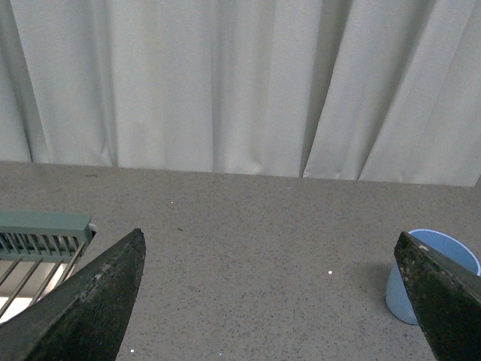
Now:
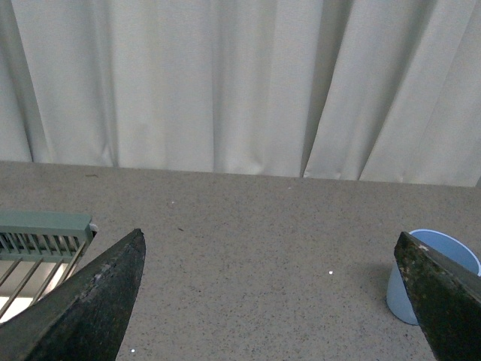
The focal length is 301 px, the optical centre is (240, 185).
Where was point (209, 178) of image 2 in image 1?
[208, 178]
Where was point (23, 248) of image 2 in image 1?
[22, 248]
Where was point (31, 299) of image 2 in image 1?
[30, 299]
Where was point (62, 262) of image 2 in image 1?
[62, 262]
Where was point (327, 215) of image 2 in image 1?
[326, 215]
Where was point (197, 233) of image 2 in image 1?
[196, 233]
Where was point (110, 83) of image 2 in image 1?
[109, 83]
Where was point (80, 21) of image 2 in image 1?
[79, 21]
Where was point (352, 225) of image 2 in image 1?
[351, 225]
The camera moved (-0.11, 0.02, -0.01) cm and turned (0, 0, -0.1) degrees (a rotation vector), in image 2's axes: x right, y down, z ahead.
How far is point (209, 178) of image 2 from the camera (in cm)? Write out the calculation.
In image 1: (208, 178)
Lens distortion: small
Corrected for the turn = (208, 178) rotated by (0, 0, 0.1) degrees = (208, 178)
Parallax in x = 208 − 209 = -1 px, too small to triangulate
Depth by eye ≈ 63.9 cm
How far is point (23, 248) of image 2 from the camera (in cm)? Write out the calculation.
In image 1: (22, 248)
Lens distortion: small
Corrected for the turn = (22, 248) rotated by (0, 0, 0.1) degrees = (22, 248)
Parallax in x = 22 − 23 = -1 px, too small to triangulate
Depth by eye ≈ 49.3 cm
